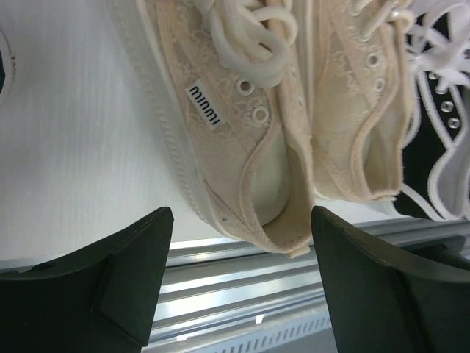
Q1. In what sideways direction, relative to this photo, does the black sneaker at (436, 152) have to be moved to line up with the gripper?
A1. Left.

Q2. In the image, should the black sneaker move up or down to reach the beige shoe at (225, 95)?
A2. Up.

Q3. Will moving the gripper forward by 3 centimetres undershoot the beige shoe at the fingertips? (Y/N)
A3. Y.

